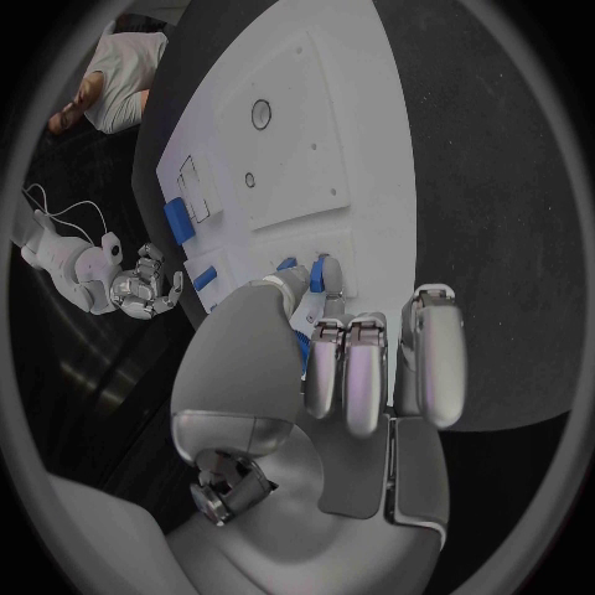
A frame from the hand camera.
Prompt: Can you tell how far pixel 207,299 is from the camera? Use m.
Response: Approx. 0.296 meters

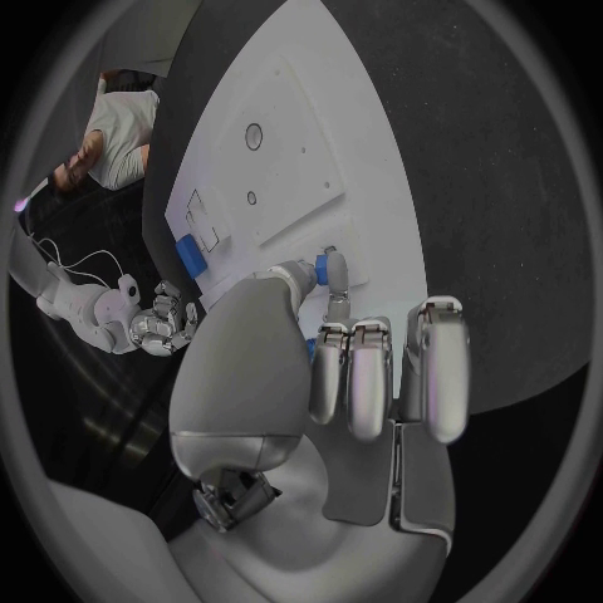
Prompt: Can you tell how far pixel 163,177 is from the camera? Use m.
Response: Approx. 0.233 meters

